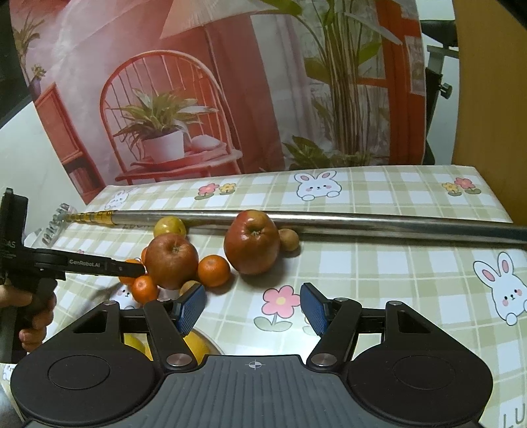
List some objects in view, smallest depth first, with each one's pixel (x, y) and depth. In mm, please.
- round plate: [214, 349]; 203 mm
- red apple: [251, 244]; 254 mm
- long metal pole: [406, 227]; 258 mm
- red apple: [171, 261]; 265 mm
- small orange tangerine: [143, 290]; 281 mm
- yellow fruit: [289, 239]; 294 mm
- yellow fruit: [168, 224]; 340 mm

